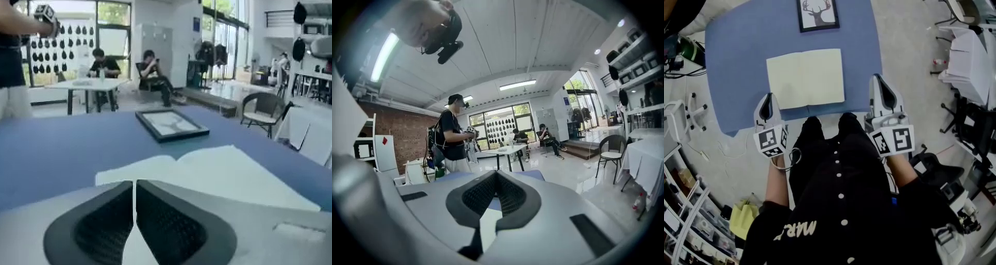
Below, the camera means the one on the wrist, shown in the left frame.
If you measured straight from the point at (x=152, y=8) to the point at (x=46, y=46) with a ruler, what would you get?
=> ~3067 mm
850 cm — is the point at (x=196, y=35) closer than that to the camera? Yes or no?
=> yes
